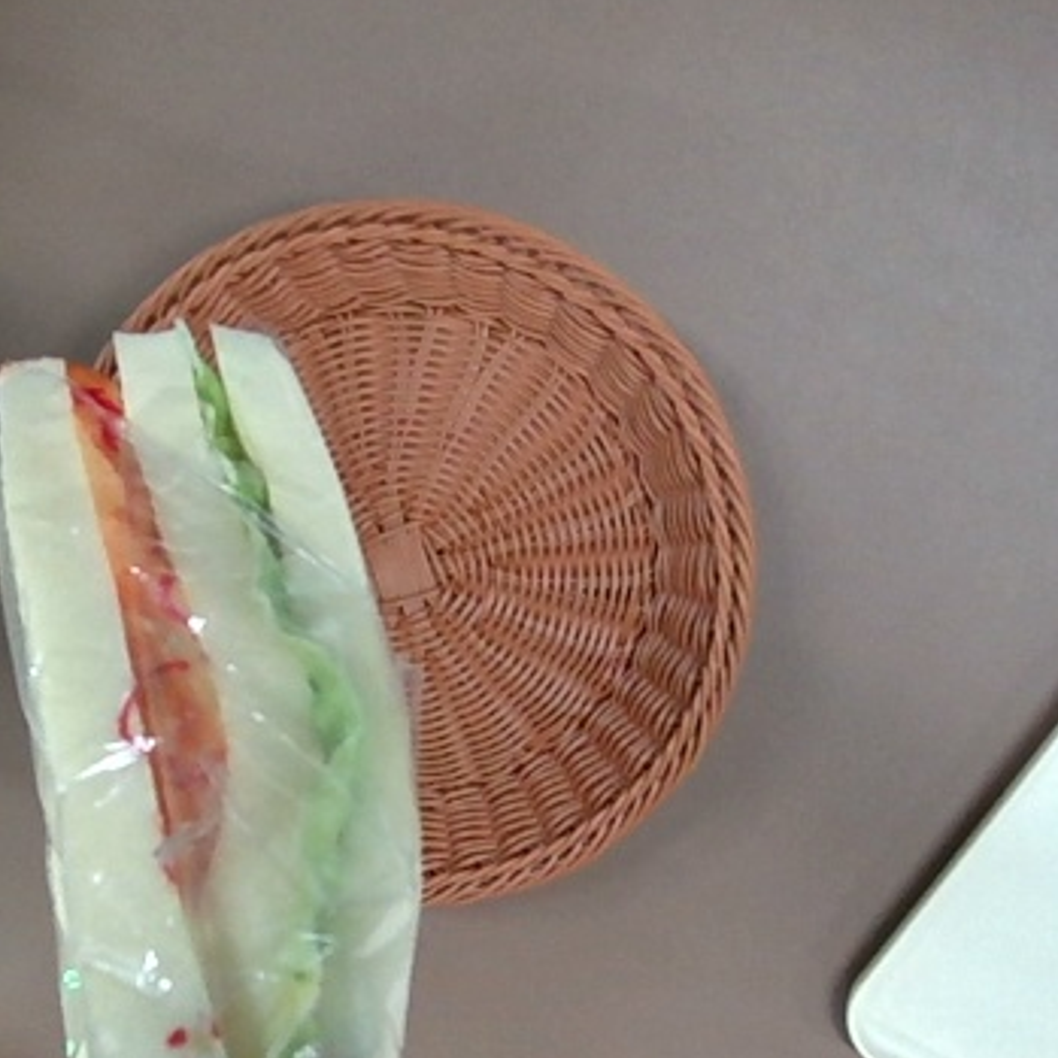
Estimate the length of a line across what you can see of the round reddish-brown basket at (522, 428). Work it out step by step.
Real span ≈ 27.1 cm
Opposite edges: (339, 205), (653, 803)
Span in pixels = √((653 - 339)² + (803 - 205)²) = 675 px
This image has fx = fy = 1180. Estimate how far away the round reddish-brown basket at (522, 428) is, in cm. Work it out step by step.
Distance from the camera = focal length · real span / span in pixels = 1180 · 27.1 / 675 = 47.4 cm
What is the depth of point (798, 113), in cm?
45.9
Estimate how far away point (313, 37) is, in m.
0.478
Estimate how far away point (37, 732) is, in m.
0.119
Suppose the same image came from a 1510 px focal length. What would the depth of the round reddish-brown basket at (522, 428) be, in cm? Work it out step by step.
Distance from the camera = focal length · real span / span in pixels = 1510 · 27.1 / 675 = 60.6 cm
